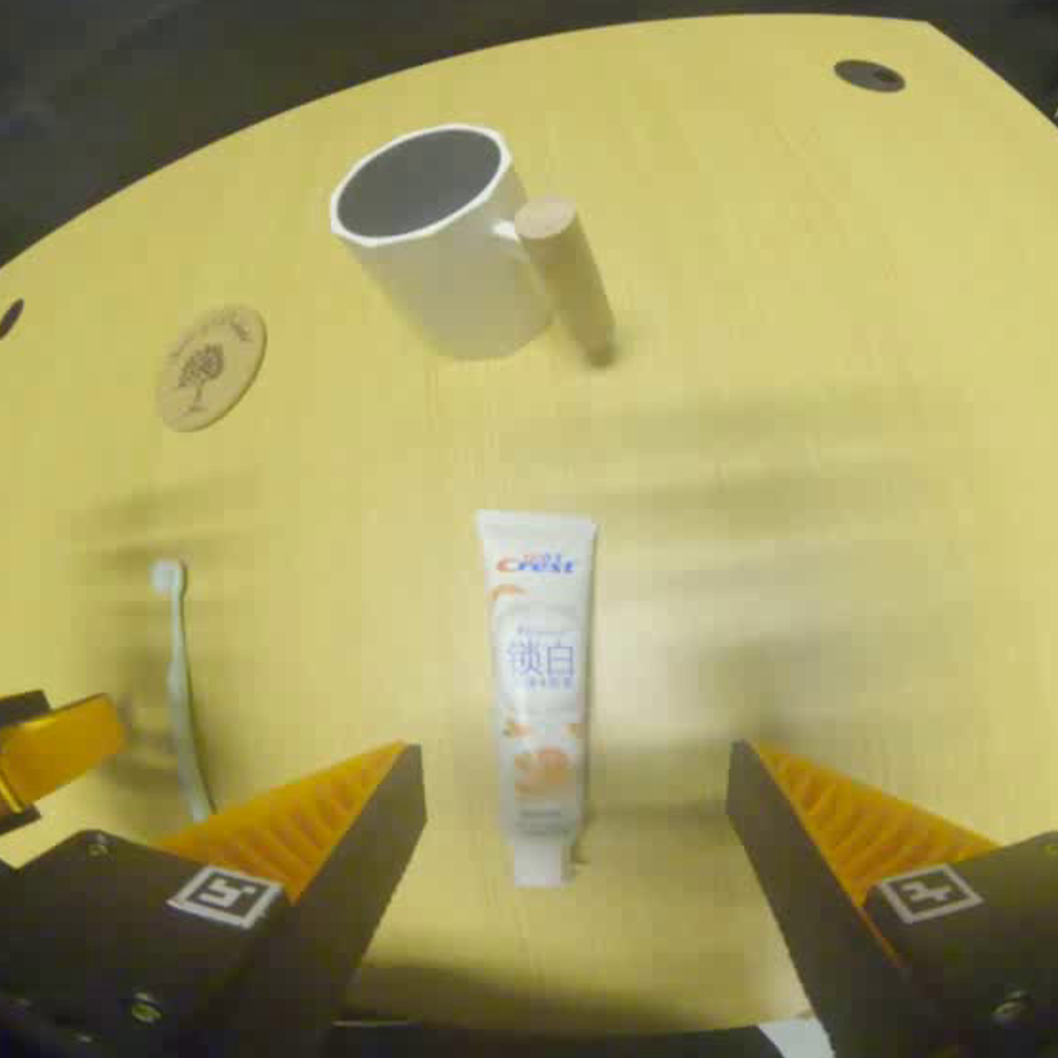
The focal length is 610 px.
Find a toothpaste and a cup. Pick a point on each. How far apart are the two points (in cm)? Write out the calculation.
Toothpaste: at (538, 682), depth ≈ 21.6 cm
Cup: at (439, 240), depth ≈ 21.4 cm
Gap across the image ≈ 19.2 cm
Depth gap = 21.6 - 21.4 = 0.2 cm
Total distance = sqrt(gap across the image^2 + depth gap^2) = sqrt(19.2^2 + 0.2^2) = 19.2 cm
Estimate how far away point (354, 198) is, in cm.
23.8
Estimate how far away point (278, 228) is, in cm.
36.3
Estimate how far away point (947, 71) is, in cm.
32.7
